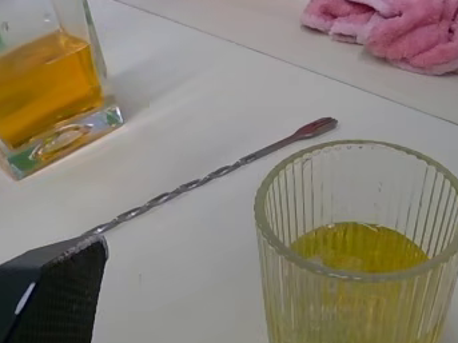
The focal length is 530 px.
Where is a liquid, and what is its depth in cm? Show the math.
Location: (40, 86)
Opposite edges: (22, 45), (57, 129)
Span in the image = sqrt((57 - 22)**2 + (129 - 45)**2) = 91 px
Actual span ~ 5.7 cm
Depth = focal length * actual span / span in the image = 530 * 5.7 / 91 = 33.2 cm
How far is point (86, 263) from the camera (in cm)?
9.1
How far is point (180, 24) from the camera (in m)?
0.50
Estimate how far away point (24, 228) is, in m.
0.31
